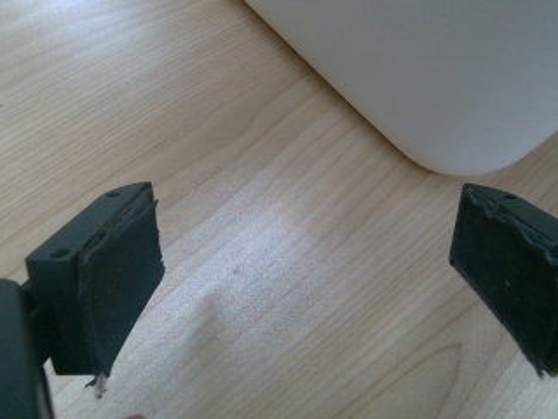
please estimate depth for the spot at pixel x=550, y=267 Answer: 7cm
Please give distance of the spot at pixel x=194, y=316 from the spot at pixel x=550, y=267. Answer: 11cm
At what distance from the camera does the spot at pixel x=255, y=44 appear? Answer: 20cm
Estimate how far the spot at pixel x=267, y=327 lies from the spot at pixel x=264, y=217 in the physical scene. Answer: 4cm
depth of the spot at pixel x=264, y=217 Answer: 16cm
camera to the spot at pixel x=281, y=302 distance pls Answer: 14cm
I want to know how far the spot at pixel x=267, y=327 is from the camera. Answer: 14cm
